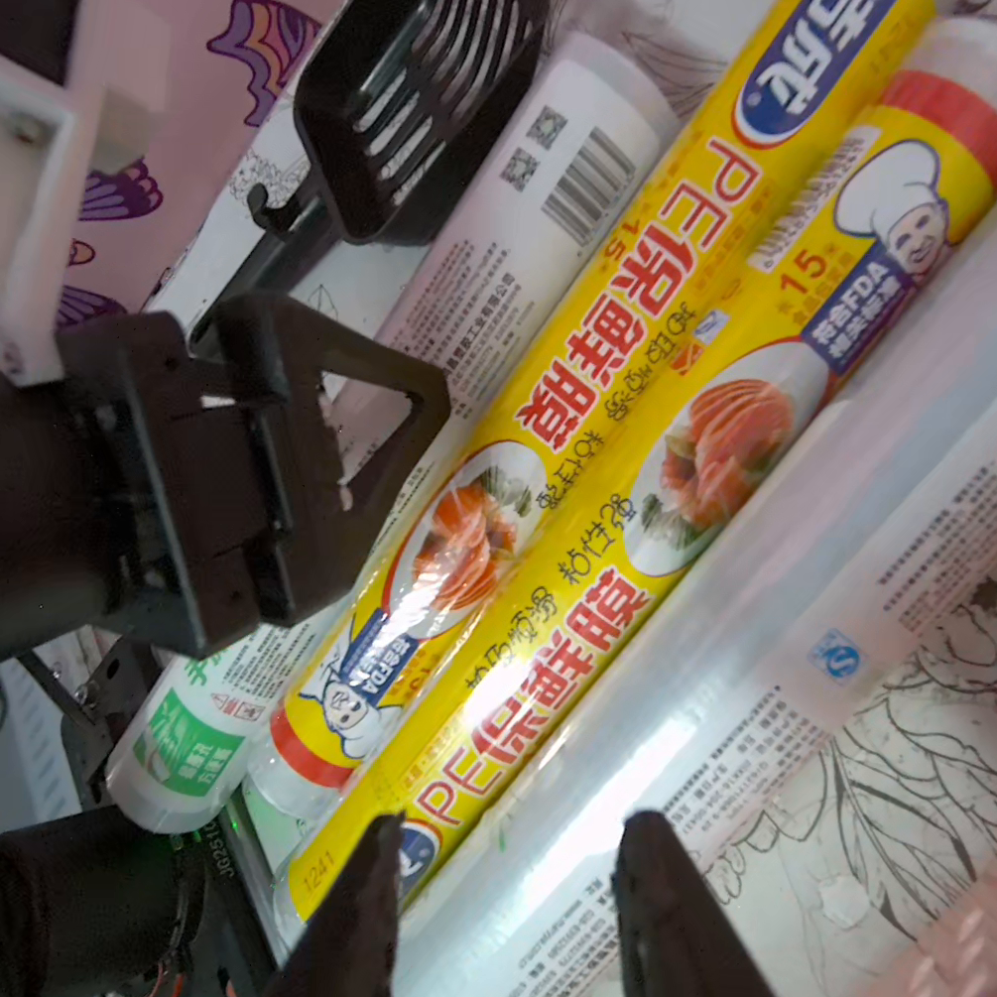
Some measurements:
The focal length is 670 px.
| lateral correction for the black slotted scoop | 0.039 m left |
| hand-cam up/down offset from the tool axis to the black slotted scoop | 0.102 m up |
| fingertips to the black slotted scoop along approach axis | 0.244 m |
